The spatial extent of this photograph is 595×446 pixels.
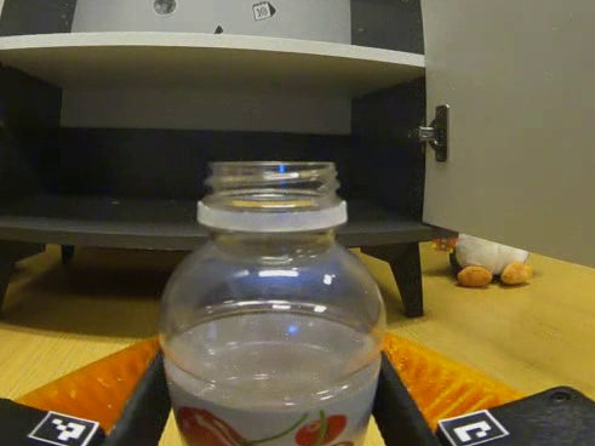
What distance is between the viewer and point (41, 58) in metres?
0.292

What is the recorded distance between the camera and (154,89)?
1.628 ft

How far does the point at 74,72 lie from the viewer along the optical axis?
36.6cm

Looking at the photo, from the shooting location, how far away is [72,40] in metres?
0.263

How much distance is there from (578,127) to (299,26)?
506 mm

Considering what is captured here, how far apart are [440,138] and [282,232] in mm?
312

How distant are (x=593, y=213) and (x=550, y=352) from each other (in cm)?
21.1

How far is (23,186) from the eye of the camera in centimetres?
37.5

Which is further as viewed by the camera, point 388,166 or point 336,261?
point 388,166

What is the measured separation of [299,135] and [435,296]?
33.7cm

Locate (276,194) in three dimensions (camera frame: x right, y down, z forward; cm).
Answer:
(-0.5, -0.8, 9.5)

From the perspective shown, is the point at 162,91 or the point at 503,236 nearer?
the point at 503,236

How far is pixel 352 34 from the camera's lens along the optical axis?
1.918ft

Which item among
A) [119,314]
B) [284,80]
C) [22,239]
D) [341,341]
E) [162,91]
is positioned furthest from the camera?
[162,91]

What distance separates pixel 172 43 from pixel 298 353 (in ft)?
1.019

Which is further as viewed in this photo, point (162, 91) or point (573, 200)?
point (162, 91)

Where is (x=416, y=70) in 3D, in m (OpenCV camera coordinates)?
(0.128, -0.178, 0.373)

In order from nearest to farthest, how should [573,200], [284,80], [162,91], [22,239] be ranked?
1. [573,200]
2. [22,239]
3. [284,80]
4. [162,91]

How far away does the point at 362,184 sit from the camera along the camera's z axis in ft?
1.819

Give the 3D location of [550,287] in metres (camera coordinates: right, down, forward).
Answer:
(0.379, 0.127, 0.495)

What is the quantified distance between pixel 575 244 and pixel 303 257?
22.5 cm

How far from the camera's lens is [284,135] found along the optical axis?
23.00 inches

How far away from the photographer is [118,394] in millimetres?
106
